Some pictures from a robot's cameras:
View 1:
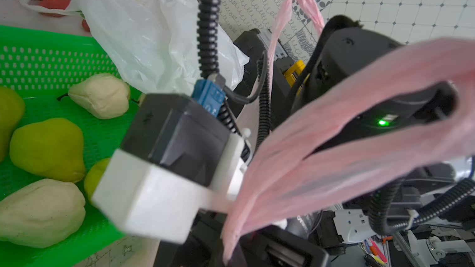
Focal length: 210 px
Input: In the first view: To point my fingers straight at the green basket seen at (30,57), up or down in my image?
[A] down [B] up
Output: [B]
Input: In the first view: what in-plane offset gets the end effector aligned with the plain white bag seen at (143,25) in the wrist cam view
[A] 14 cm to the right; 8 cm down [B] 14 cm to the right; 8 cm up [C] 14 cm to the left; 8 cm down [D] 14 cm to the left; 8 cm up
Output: [D]
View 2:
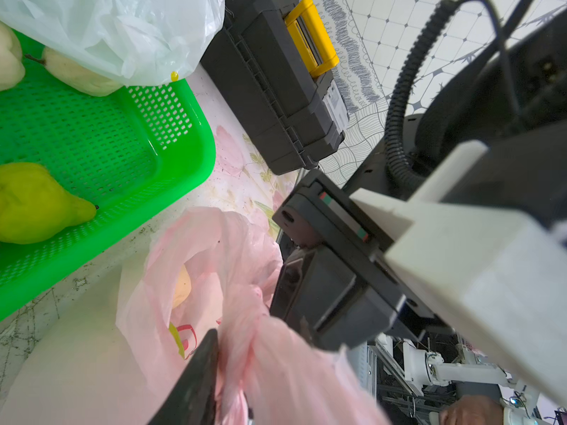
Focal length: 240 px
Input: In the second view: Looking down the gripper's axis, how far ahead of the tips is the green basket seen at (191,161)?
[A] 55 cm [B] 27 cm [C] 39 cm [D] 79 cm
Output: [B]
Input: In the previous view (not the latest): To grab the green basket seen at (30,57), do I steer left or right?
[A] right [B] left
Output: [B]
